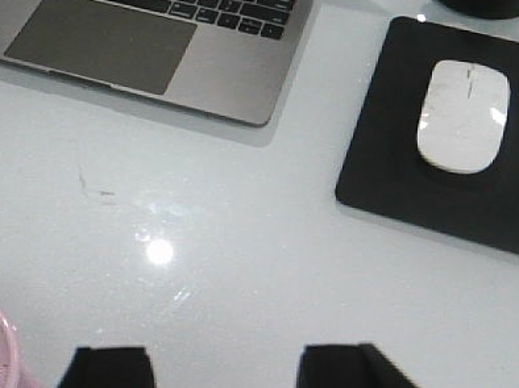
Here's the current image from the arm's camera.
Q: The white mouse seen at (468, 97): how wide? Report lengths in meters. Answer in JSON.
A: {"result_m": 0.057}
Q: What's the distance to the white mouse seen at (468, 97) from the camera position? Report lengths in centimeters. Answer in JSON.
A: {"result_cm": 47.4}
